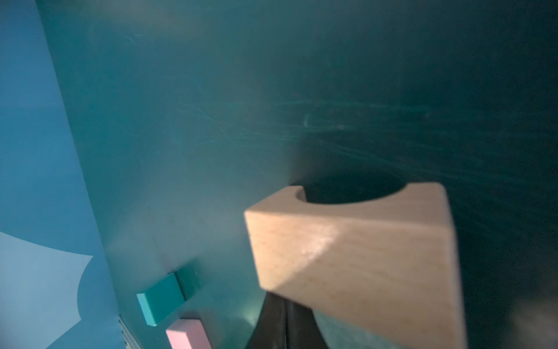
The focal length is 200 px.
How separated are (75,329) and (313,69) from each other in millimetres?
719

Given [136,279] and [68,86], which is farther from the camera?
[68,86]

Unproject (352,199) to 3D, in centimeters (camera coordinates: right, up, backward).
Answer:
(2.8, -1.4, -7.6)

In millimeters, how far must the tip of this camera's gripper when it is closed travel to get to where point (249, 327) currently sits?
77

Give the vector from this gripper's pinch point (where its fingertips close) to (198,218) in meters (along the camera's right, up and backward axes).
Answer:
(-0.063, 0.008, -0.058)

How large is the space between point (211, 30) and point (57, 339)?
0.696 meters

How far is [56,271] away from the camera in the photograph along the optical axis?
0.420m

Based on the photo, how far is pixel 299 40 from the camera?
0.251ft

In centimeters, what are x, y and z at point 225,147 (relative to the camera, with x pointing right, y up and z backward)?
(-3.2, 0.7, -11.5)

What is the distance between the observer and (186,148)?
143 millimetres

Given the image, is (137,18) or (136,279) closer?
(137,18)

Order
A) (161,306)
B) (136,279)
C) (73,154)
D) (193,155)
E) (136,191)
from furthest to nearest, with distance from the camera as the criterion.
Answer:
(73,154)
(136,279)
(136,191)
(161,306)
(193,155)

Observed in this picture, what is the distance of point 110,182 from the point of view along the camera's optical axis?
0.971 ft

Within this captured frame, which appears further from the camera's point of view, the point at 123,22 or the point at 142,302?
the point at 142,302

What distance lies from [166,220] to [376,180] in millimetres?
197

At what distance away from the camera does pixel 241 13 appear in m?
0.090

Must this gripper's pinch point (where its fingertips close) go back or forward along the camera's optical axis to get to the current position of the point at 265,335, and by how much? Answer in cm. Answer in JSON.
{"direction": "back", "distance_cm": 3.8}

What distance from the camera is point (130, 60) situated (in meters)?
0.171

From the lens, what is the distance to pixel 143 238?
9.77 inches

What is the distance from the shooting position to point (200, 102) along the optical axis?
0.122 meters

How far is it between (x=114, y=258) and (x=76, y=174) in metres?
0.189

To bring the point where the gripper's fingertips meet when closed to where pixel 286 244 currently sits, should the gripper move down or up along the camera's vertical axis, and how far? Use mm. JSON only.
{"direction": "up", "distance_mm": 27}

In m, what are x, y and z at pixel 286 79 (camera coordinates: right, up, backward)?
(0.003, 0.032, -0.083)

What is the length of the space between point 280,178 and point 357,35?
61 mm

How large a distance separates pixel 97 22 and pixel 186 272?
253mm

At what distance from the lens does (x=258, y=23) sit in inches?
3.38

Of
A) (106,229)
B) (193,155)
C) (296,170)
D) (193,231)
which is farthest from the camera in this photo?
(106,229)
